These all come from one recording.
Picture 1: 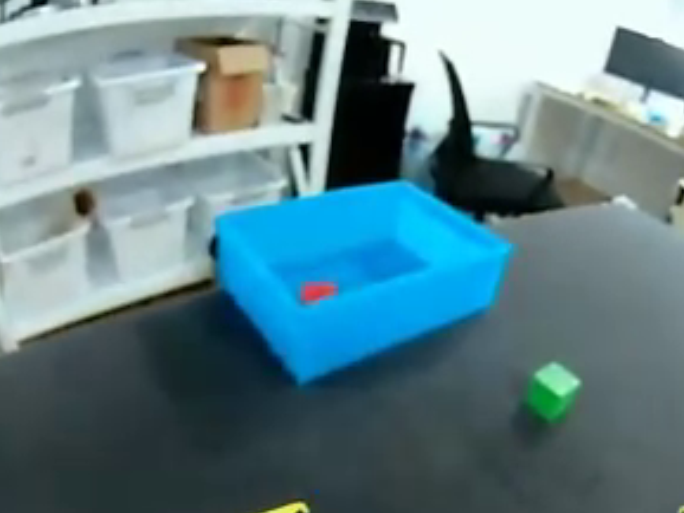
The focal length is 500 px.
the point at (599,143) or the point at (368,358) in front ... The point at (368,358)
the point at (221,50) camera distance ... 1.3 m
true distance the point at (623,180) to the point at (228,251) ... 3.2 m
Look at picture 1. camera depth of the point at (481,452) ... 0.3 m
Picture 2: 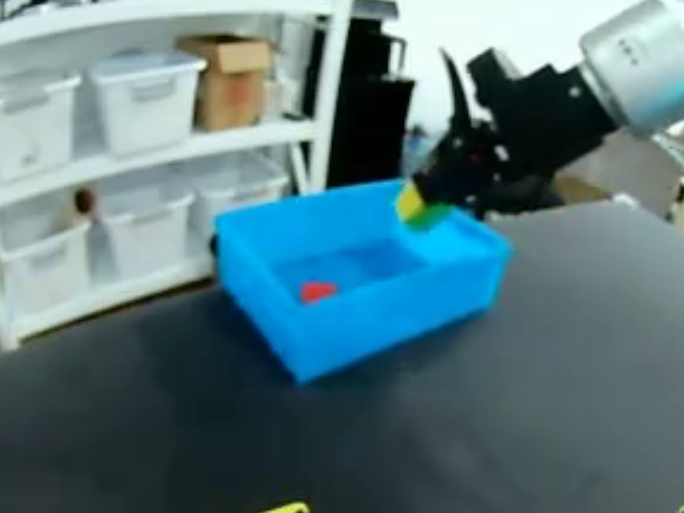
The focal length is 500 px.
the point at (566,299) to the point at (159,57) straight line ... 1.4 m
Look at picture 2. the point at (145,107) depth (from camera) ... 1.2 m
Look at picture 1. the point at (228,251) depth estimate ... 0.4 m
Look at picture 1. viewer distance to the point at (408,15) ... 2.1 m
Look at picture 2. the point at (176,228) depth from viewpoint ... 1.5 m
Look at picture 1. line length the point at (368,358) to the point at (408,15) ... 2.1 m
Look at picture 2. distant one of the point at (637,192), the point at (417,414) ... The point at (637,192)
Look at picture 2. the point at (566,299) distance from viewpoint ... 0.5 m
